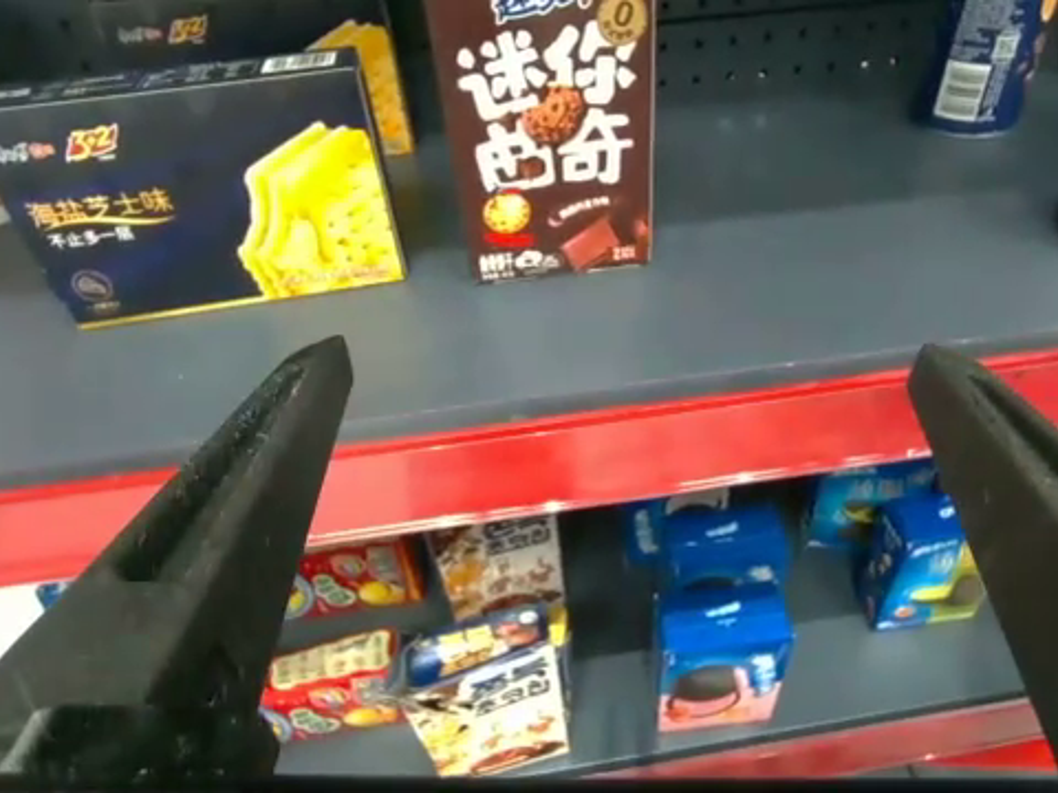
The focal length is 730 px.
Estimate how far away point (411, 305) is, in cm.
34.6
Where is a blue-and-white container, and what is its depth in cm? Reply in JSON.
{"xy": [992, 78], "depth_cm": 43.2}
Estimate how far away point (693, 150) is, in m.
0.459
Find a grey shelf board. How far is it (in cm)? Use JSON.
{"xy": [860, 241], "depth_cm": 37.7}
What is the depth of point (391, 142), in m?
0.449
